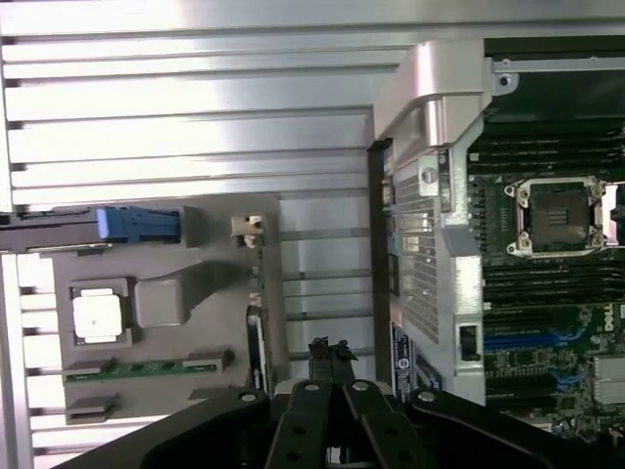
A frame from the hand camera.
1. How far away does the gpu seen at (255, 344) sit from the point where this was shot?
Around 296 millimetres
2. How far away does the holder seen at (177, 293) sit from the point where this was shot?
Around 228 millimetres
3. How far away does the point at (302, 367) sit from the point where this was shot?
Around 381 millimetres
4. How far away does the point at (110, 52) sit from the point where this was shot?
Around 367 millimetres
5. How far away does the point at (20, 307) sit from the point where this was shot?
Around 371 millimetres
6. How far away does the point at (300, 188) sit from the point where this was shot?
Around 376 millimetres
